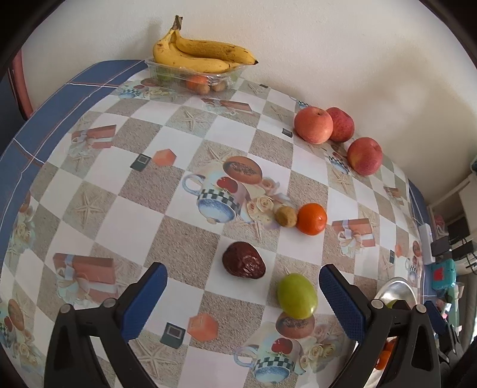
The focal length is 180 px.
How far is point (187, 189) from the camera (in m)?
0.202
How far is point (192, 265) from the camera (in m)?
0.171
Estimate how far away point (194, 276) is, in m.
0.167
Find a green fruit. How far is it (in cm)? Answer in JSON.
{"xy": [296, 295], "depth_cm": 15.3}
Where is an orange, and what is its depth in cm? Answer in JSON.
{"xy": [311, 218], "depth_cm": 19.7}
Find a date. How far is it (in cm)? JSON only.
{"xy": [242, 264], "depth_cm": 15.7}
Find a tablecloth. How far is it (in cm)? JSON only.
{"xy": [98, 170], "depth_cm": 17.8}
